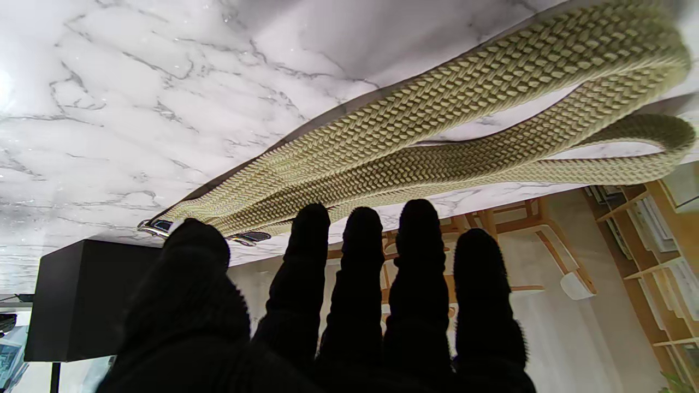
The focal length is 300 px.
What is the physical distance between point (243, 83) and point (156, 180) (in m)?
0.146

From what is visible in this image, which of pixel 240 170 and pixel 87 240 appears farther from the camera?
pixel 87 240

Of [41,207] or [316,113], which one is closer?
[316,113]

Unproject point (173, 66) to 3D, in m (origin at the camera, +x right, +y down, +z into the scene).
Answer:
(-0.080, -0.068, 0.141)

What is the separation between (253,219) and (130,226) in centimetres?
17.9

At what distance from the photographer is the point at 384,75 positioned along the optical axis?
0.526ft

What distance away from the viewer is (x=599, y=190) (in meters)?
0.593

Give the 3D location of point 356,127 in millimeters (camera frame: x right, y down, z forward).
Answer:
(8, -49, 178)

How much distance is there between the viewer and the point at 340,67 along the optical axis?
152 millimetres

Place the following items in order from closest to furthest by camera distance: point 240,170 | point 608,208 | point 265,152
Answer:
1. point 265,152
2. point 240,170
3. point 608,208

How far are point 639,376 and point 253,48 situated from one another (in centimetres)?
70.6

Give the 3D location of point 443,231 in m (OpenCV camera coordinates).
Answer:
(0.218, 0.050, 0.648)

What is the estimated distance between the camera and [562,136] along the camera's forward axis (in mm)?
195

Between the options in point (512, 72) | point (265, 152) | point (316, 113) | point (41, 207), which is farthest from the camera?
point (41, 207)

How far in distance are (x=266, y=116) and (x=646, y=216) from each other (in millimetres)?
725

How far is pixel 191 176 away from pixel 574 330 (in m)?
0.646

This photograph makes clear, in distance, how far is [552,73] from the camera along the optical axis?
0.133 meters

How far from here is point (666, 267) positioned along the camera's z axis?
51.8cm

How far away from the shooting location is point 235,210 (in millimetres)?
279

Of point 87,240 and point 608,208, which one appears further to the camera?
point 608,208

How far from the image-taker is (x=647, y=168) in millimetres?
213

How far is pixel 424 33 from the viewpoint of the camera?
13.7 centimetres

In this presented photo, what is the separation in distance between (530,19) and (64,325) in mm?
531
